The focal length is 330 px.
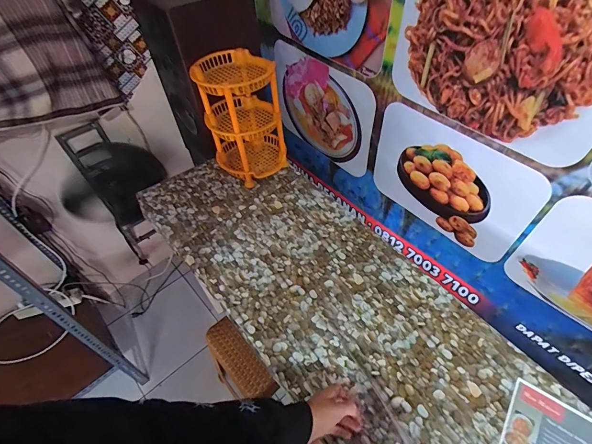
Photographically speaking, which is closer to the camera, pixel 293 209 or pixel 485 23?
pixel 485 23

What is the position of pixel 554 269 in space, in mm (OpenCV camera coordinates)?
(787, 145, 948)

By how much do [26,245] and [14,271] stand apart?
55.4 cm

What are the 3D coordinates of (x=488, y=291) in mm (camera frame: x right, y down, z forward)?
(745, 266, 1222)

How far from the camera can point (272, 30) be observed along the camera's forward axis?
4.439 feet

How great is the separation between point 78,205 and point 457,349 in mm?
1400

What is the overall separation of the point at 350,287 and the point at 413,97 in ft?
2.004

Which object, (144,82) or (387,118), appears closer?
(387,118)

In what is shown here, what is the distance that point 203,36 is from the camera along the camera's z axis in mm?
955

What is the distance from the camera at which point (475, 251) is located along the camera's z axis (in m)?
1.146

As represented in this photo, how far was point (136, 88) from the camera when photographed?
1277mm

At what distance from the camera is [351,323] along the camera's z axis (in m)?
0.792

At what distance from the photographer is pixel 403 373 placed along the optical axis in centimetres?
71.6

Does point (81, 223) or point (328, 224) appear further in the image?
point (81, 223)

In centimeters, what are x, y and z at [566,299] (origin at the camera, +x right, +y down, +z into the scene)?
(84.5, 24.1, 96.8)

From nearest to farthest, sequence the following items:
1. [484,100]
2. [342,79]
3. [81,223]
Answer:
[484,100] → [342,79] → [81,223]

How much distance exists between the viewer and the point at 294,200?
105.1 cm

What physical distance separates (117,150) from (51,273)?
0.559 meters

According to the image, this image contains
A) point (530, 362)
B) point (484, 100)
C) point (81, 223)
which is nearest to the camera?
point (530, 362)

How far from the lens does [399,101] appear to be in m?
1.042

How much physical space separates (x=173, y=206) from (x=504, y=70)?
97.6 centimetres

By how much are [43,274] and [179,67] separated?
97.0cm

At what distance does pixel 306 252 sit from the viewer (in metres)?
0.926
